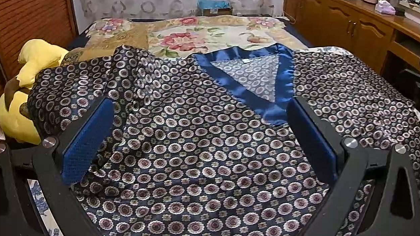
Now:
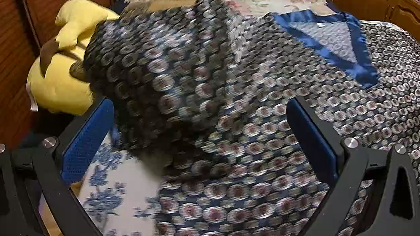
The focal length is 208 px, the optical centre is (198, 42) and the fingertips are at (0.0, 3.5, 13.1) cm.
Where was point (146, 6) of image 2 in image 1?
[79, 55]
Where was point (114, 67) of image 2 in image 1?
[41, 110]
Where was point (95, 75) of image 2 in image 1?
[33, 114]
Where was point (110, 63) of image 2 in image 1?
[40, 107]
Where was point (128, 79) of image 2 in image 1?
[49, 120]
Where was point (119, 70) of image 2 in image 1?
[44, 112]
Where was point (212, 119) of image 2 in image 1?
[105, 152]
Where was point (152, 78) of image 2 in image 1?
[60, 120]
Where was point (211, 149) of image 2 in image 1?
[100, 174]
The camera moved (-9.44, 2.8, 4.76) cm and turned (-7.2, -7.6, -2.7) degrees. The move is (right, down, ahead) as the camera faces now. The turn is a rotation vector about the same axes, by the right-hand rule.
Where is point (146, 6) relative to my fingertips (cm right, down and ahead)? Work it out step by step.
Same point in image 1: (79, 55)
Lens distortion: too large to triangulate
Depth: about 33.0 cm
Right of the camera: about -8.6 cm
Down from the camera: about -5.8 cm
Offset = (right, down, depth) - fingertips = (-8.6, -5.8, 33.0) - (0.0, 3.5, 13.1) = (-8.6, -9.3, 19.9) cm
Between the fingers? no
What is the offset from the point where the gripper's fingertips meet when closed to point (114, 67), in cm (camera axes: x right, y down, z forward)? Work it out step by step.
Same point in image 1: (41, 110)
Lens distortion: too large to triangulate
Depth: about 18.4 cm
Right of the camera: about -8.0 cm
Down from the camera: about 2.4 cm
Offset = (right, down, depth) - fingertips = (-8.0, 2.4, 18.4) - (0.0, 3.5, 13.1) = (-8.0, -1.1, 5.3) cm
Between the fingers? no
